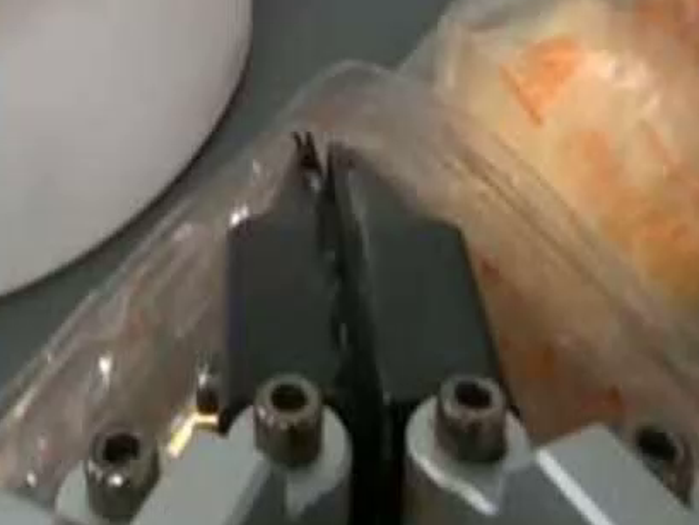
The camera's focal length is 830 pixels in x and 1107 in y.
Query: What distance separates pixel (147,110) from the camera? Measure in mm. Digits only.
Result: 245
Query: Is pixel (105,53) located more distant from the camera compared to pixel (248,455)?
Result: yes
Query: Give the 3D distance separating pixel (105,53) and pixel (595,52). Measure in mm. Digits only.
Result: 126
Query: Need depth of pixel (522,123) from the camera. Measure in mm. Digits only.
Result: 190
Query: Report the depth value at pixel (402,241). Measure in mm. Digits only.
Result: 121
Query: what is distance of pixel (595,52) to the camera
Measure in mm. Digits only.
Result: 187
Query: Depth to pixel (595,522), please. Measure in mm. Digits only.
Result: 76
